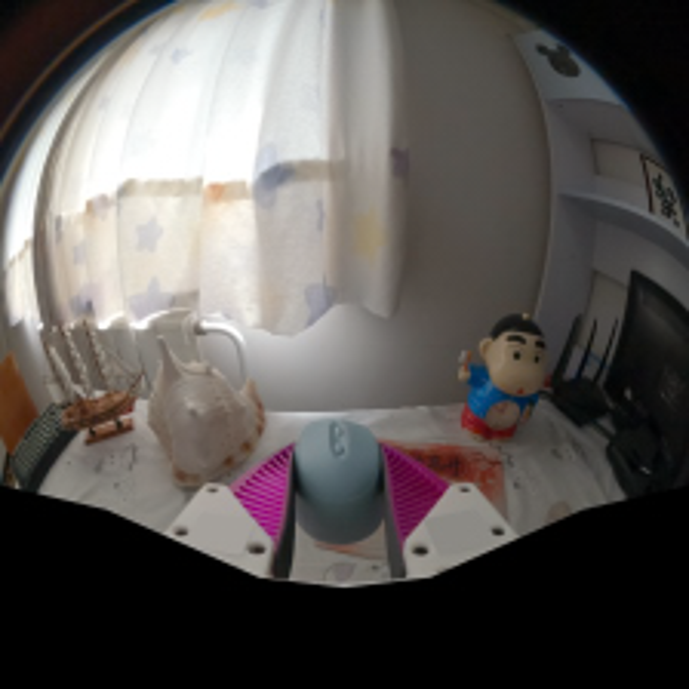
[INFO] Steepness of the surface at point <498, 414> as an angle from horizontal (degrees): 89
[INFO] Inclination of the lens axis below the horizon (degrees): 28
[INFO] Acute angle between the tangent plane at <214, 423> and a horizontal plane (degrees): 85
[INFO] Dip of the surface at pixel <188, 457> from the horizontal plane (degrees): 76
